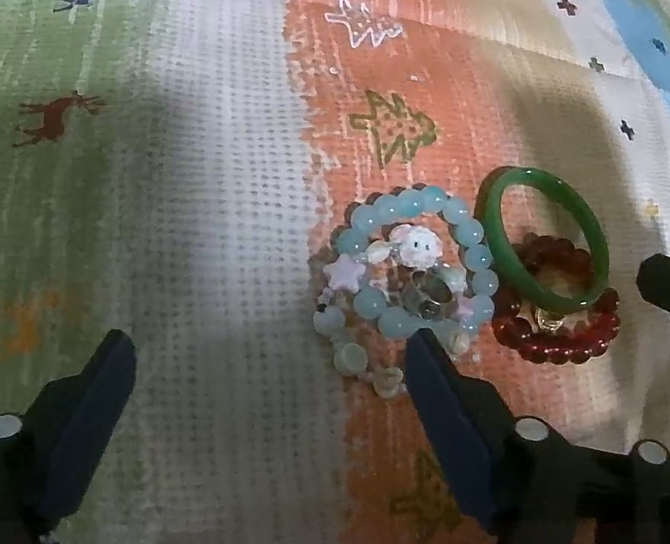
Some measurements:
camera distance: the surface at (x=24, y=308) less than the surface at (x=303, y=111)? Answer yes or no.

Yes.

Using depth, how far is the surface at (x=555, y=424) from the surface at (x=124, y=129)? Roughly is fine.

Approx. 0.22m.

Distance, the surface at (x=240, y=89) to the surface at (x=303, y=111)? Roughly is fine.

Approx. 0.03m.

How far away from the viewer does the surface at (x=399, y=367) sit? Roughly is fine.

Approx. 0.16m.

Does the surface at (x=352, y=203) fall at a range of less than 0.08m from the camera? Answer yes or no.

No.

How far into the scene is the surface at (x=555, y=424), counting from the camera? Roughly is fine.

Approx. 0.18m.

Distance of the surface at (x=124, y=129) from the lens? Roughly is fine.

Approx. 0.16m.

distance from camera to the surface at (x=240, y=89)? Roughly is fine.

Approx. 0.18m.

